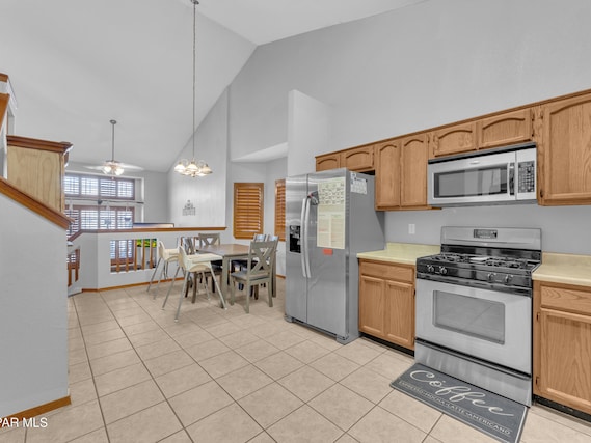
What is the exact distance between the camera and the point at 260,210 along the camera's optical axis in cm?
651

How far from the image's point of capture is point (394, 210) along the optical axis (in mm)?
2980

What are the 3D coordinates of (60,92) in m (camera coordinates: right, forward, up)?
(-4.70, 5.94, 2.59)

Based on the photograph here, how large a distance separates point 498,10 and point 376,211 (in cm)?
214

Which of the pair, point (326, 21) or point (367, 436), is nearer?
point (367, 436)

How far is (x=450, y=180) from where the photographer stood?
2.50 metres

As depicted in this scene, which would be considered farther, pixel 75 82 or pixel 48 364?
pixel 75 82

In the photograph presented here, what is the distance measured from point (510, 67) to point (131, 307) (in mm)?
5094

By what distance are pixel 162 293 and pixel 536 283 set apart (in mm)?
4823

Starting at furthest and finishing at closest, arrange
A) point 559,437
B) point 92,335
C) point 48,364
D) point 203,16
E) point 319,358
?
point 203,16 > point 92,335 > point 319,358 > point 48,364 > point 559,437

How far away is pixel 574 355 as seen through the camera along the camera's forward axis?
168 centimetres

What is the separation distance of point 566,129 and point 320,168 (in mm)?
2370

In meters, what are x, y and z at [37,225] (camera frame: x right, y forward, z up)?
(-1.62, 1.87, -0.03)

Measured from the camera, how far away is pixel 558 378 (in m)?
1.73

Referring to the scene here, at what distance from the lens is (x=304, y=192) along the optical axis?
10.4 feet

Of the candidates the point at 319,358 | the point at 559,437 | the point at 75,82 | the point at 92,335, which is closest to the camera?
the point at 559,437

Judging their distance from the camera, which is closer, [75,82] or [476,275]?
[476,275]

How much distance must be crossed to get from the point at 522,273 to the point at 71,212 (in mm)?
10702

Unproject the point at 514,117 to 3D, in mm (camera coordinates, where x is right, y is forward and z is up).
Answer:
(1699, 2130, 803)

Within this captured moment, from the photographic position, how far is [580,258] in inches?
82.7

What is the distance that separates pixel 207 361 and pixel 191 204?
615 centimetres

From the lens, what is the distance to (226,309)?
3847mm

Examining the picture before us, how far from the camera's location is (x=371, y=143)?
309cm
